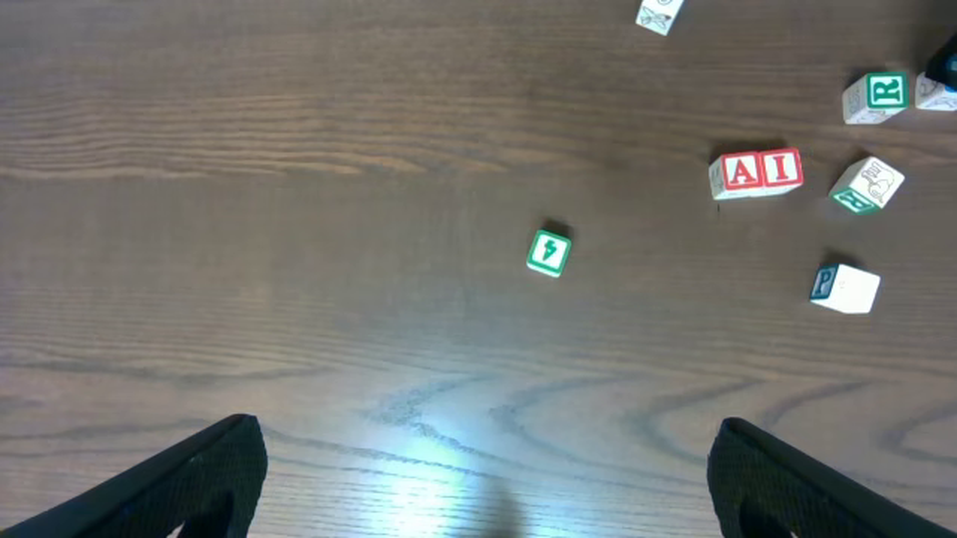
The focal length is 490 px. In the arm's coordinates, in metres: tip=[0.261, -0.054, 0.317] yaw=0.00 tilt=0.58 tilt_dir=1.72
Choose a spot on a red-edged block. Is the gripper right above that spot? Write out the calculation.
Red-edged block: at (782, 171)
Where the gripper would land: (515, 353)
Offset right in the picture ≈ 0.211 m
Offset up in the picture ≈ 0.146 m
Picture right, in the arm's axes = (cos(yaw), sin(yaw)) = (cos(0.00), sin(0.00)) = (1.000, 0.000)
Picture up, in the arm's axes = (-sin(yaw), cos(yaw)) = (0.000, 1.000)
Move = offset right × picture right + offset up × picture up = 0.211 × (1.000, 0.000) + 0.146 × (0.000, 1.000) = (0.211, 0.146) m
Goal = tip + move = (0.261, -0.054) + (0.211, 0.146) = (0.472, 0.092) m
Distance to move = √(0.211² + 0.146²) = 0.257 m
Lined up (within 0.02 m)? 0.257 ≥ 0.02, so no
